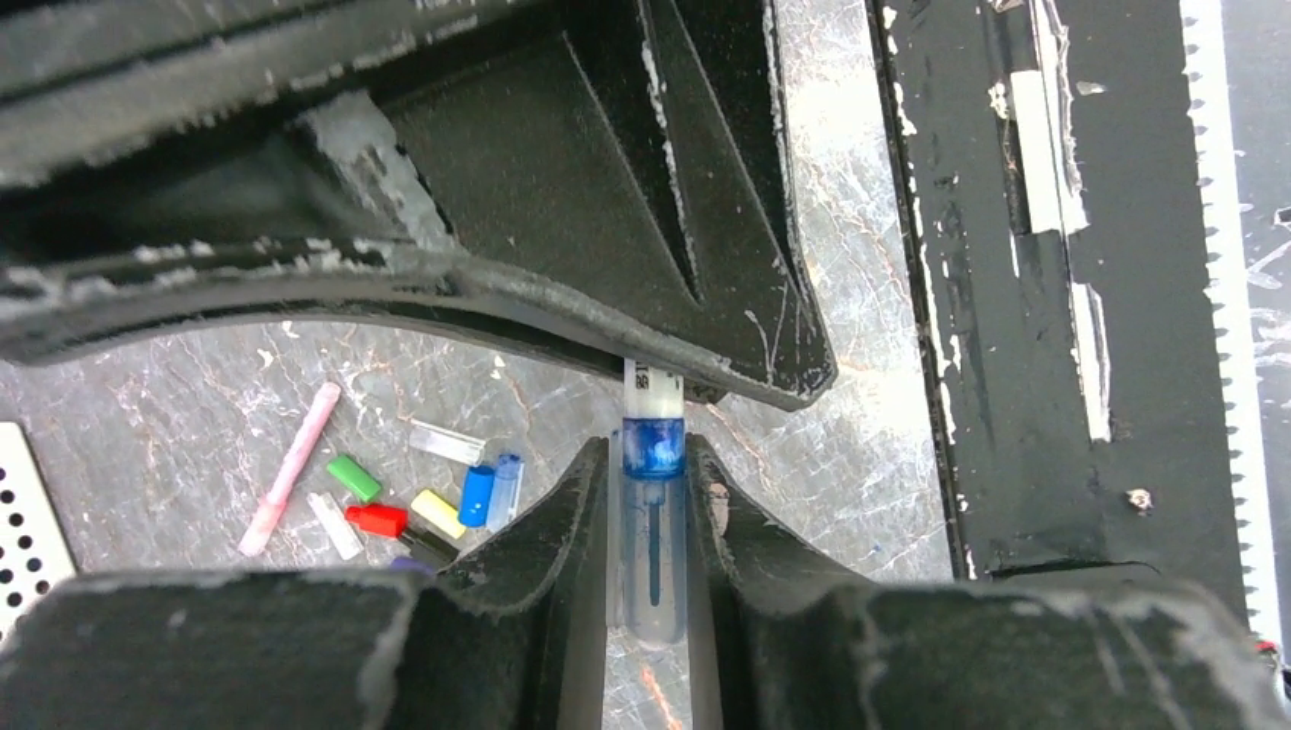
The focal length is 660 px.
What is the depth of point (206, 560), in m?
0.404
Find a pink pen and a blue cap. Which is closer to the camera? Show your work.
Pink pen: at (267, 517), depth ≈ 38.6 cm
Blue cap: at (477, 485), depth ≈ 34.8 cm
Comparison: 34.8 < 38.6
Closer: blue cap
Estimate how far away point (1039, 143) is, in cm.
28.6
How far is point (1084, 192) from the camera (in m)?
0.284
